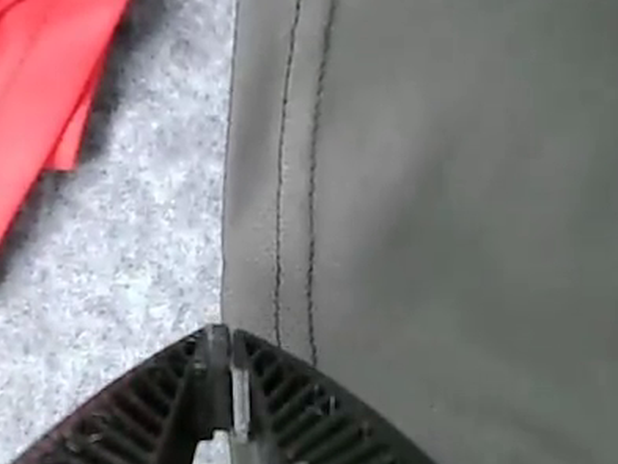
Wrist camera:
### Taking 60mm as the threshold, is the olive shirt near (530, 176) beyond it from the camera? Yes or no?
yes

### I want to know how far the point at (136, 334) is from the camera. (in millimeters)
Approximately 146mm.

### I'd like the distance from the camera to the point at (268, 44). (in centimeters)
Around 13.6cm.

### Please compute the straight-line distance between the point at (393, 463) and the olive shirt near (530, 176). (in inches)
Around 2.7in.

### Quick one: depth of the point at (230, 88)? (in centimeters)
About 14.3cm.

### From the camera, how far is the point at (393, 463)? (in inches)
Roughly 3.7in.

